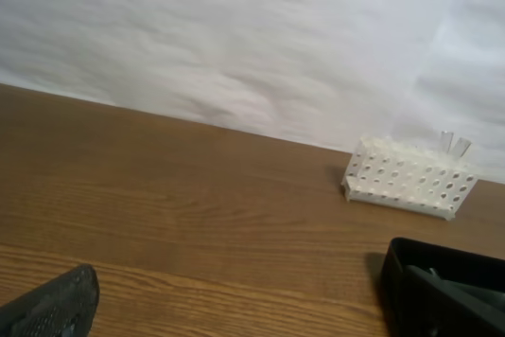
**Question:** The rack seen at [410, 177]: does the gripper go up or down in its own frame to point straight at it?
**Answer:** down

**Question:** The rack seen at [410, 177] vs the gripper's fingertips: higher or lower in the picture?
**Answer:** higher

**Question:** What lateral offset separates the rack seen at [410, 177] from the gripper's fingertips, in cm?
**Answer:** right 22.8

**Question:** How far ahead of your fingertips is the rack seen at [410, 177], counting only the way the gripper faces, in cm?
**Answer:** 35.3

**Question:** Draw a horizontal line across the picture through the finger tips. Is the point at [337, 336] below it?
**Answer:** yes

